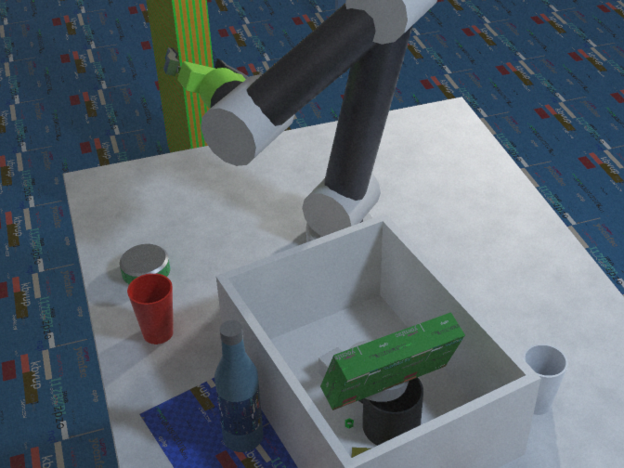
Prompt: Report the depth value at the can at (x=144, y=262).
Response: 1.64 meters.

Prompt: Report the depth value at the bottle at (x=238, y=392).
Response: 1.28 meters.

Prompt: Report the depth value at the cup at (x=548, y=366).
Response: 1.40 meters.

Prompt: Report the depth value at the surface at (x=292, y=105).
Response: 1.39 meters.

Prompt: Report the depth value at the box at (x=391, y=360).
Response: 1.22 meters.

